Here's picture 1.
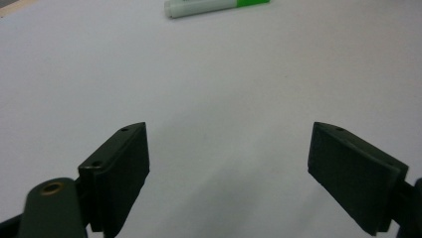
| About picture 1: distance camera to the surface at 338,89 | 0.179m |
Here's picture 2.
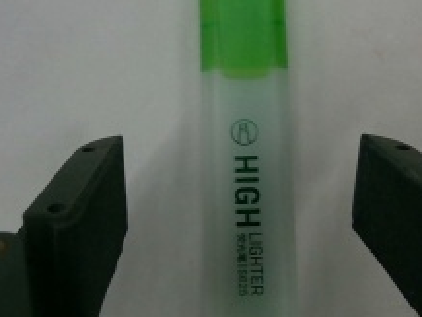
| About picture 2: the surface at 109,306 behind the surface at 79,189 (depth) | 0.063m |
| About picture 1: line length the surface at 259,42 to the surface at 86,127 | 0.182m |
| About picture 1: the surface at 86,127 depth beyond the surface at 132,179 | 0.102m |
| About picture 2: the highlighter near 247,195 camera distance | 0.129m |
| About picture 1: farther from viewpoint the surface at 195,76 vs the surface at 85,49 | the surface at 85,49 |
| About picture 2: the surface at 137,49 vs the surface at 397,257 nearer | the surface at 397,257 |
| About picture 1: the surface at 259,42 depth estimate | 0.222m |
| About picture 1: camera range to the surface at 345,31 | 0.217m |
